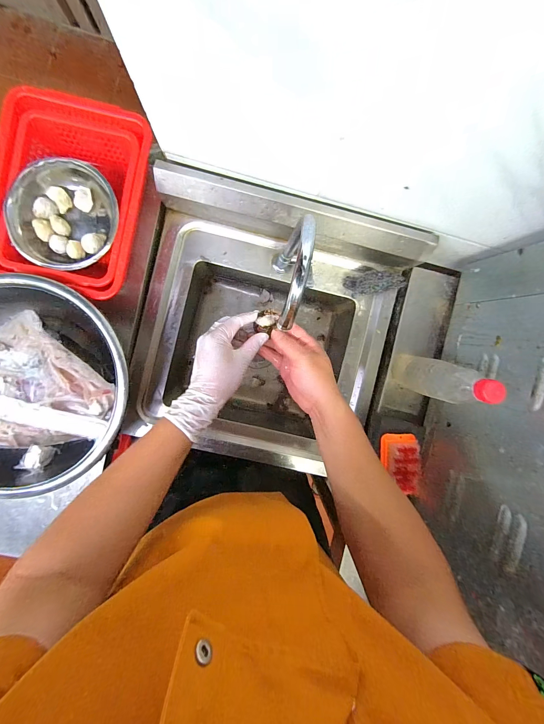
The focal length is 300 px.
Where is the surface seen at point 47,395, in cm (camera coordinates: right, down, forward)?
(-39.1, 5.4, 51.2)

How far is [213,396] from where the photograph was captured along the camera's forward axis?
0.400m

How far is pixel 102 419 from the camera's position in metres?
0.515

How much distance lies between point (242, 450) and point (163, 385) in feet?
0.694

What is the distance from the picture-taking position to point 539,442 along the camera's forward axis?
39.4 centimetres

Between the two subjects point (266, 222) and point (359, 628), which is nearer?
point (359, 628)

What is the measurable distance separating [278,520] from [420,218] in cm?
50.3

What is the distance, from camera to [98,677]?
0.217 metres

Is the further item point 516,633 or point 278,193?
point 278,193

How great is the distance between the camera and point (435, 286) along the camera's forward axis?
2.011 ft

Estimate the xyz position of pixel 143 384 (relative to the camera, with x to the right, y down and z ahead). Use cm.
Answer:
(-26.2, 4.1, 60.4)

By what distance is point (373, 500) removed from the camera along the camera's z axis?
38.8cm

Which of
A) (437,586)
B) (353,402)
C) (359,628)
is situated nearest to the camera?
(359,628)

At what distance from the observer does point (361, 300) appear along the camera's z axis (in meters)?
0.626

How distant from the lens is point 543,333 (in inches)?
16.24

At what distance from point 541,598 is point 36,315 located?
0.765 m

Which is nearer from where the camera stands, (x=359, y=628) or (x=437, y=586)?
(x=359, y=628)

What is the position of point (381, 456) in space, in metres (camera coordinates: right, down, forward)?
(0.207, 0.175, 0.591)

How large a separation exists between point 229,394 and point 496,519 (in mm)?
398

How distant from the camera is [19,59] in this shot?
128.3 cm

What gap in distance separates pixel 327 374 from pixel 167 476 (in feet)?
0.798

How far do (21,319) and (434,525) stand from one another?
76.3 cm

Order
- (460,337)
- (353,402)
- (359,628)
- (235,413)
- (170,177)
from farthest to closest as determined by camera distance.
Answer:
(235,413) > (353,402) > (460,337) > (170,177) > (359,628)
